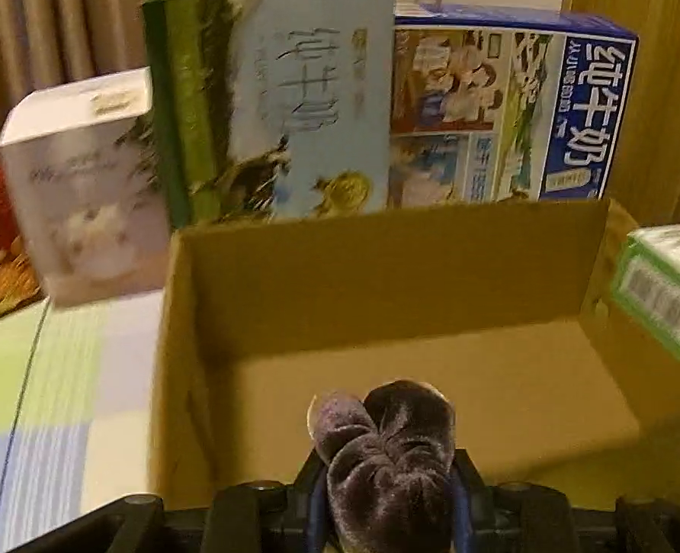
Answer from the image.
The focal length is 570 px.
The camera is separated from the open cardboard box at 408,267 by 42 centimeters.
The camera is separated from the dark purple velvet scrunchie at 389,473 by 12 centimeters.
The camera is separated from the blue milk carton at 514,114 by 54 centimeters.
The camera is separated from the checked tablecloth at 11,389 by 42 centimeters.
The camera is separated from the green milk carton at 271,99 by 45 centimeters.
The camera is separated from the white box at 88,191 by 44 centimeters.
